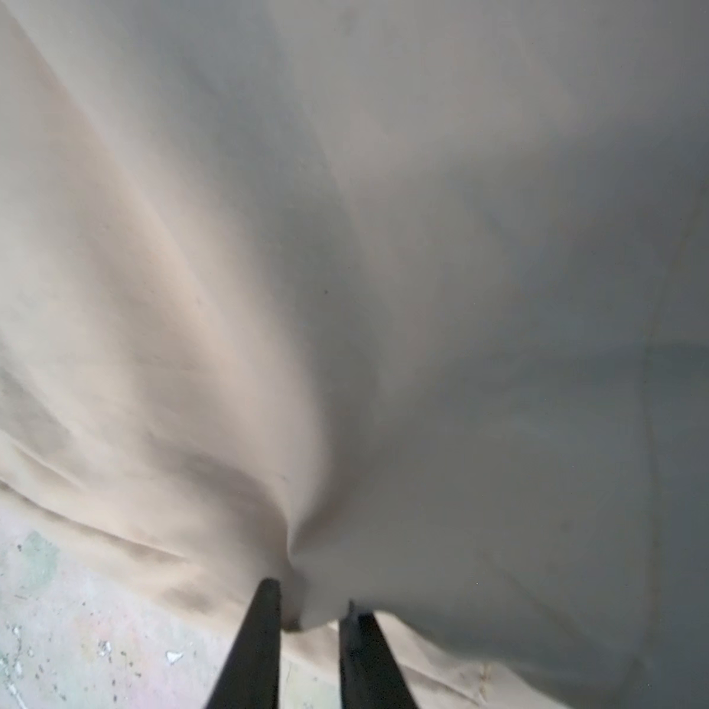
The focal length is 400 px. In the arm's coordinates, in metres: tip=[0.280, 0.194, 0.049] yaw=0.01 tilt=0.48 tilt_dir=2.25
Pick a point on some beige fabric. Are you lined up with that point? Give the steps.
Beige fabric: pixel (315, 289)
Spot straight below the gripper: (328, 530)
Offset right in the picture ≈ -0.002 m
Offset up in the picture ≈ 0.068 m
Picture right, in the arm's axes = (cos(yaw), sin(yaw)) = (cos(0.01), sin(0.01)) = (1.000, 0.010)
Picture up, in the arm's axes = (-sin(yaw), cos(yaw)) = (-0.010, 1.000)
Move = offset right × picture right + offset up × picture up = -0.002 × (1.000, 0.010) + 0.068 × (-0.010, 1.000) = (-0.003, 0.068) m
Target = tip + move = (0.280, 0.194) + (-0.003, 0.068) = (0.277, 0.262) m
Length of the move = √((-0.003)² + 0.068²) = 0.068 m
Lined up (within 0.02 m)? 0.068 ≥ 0.02, so no
